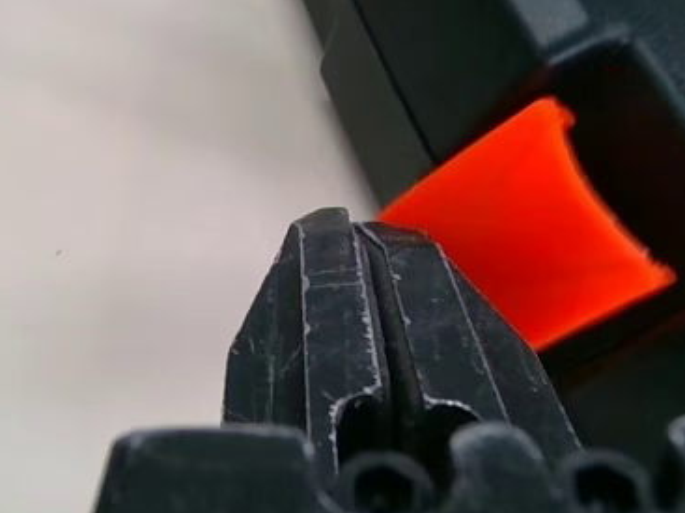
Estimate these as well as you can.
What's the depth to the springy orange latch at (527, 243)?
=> about 3.5 inches
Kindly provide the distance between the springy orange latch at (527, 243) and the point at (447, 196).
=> about 0.6 inches
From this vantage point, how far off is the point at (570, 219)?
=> about 3.4 inches
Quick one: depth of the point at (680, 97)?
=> about 3.7 inches
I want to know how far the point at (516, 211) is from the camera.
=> about 3.5 inches
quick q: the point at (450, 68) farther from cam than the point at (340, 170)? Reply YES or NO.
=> NO
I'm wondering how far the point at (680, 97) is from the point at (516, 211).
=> about 1.0 inches
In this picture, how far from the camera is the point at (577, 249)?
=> about 3.4 inches
